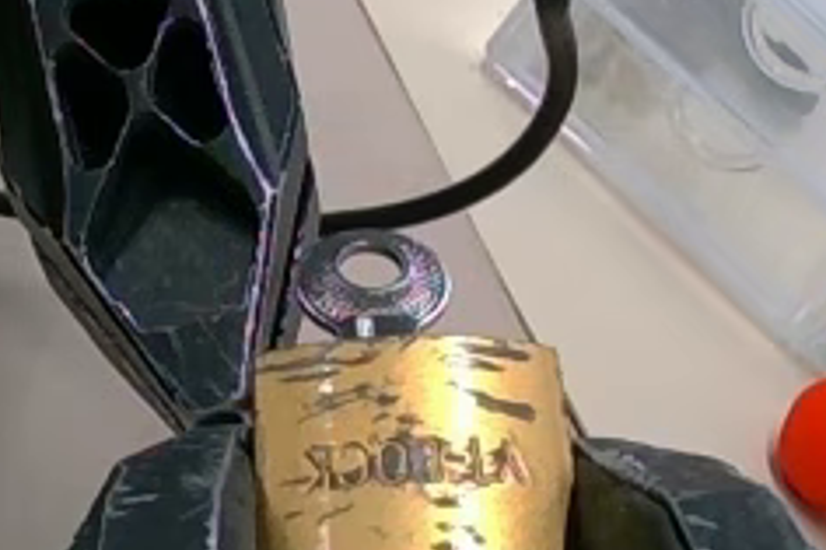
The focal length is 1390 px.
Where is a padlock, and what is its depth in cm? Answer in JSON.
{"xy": [414, 492], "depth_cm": 9.9}
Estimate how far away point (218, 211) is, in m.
0.129
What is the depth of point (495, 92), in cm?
48.1
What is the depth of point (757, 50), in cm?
44.4
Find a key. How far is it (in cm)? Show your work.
Position in the image: (369, 285)
Edges: (295, 285), (449, 285)
Size in pixels = 449 − 295 = 154 px
Actual size ≈ 1.3 cm
Depth = focal length × actual size / size in pixels = 1390 × 1.3 / 154 = 11.7 cm
